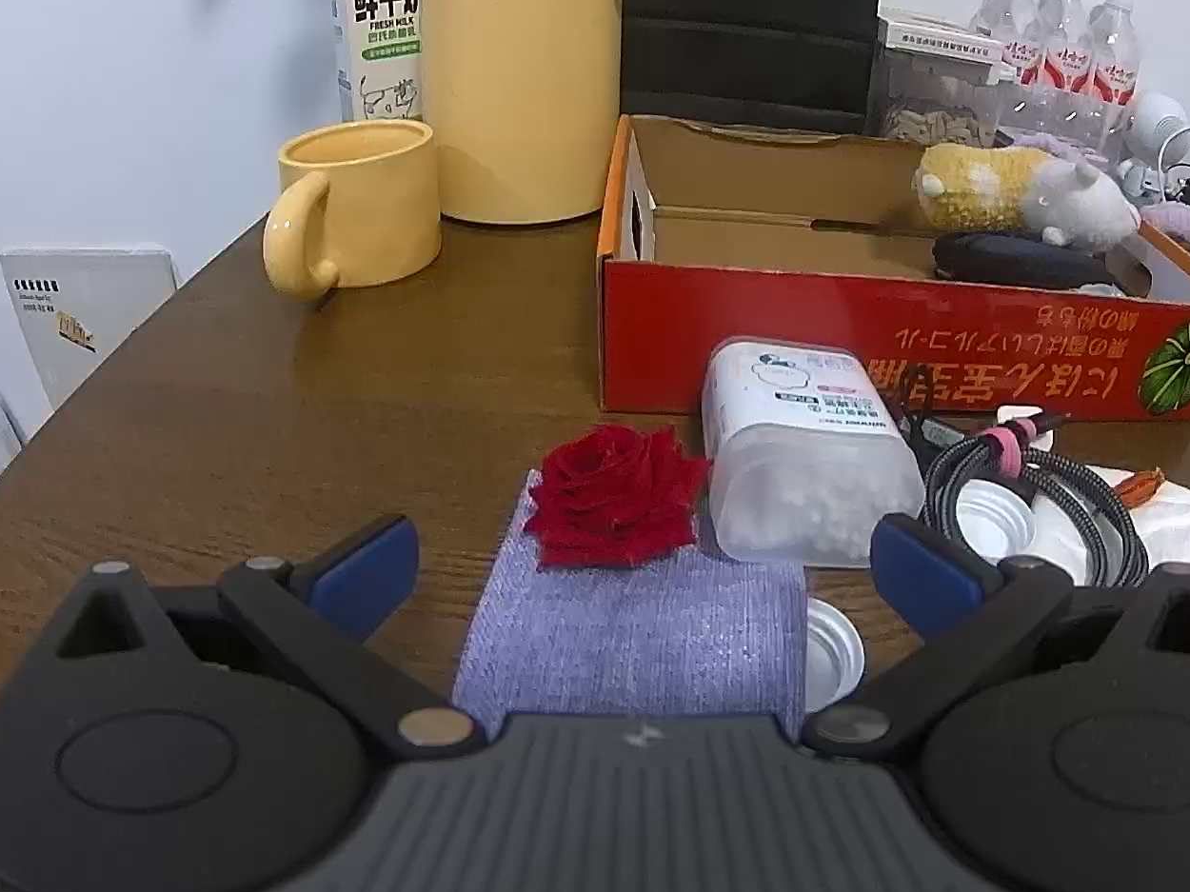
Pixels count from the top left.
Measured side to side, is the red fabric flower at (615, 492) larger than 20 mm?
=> yes
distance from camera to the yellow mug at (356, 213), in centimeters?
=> Estimated at 36.4 cm.
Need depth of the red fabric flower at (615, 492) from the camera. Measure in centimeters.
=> Close to 21.1 cm.
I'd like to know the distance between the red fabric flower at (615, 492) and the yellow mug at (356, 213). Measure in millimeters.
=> Straight line: 243 mm.
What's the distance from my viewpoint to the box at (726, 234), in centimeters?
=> 46.6 cm from the camera.
